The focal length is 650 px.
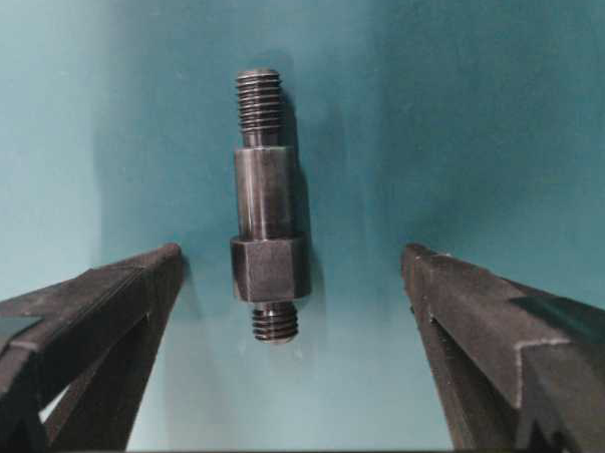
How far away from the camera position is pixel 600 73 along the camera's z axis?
166mm

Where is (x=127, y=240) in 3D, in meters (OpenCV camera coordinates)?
(-0.045, 0.003, 0.168)

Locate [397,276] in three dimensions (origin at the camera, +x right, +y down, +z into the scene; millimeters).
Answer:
(25, 13, 172)

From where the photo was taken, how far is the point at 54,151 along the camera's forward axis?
16.3 cm

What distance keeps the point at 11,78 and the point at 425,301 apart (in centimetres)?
11.3

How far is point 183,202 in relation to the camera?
0.166 meters

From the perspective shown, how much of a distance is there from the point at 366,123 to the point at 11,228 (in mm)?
94

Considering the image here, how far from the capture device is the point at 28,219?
0.166 meters

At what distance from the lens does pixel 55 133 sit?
0.162 m

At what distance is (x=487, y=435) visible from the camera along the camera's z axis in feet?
0.363

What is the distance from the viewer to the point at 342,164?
0.546ft

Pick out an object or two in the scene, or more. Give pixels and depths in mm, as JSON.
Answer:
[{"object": "shaft", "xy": [267, 205], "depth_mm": 155}]

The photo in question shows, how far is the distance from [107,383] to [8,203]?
0.066 metres

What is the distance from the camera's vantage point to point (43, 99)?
16.1 centimetres

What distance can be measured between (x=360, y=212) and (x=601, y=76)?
0.229ft
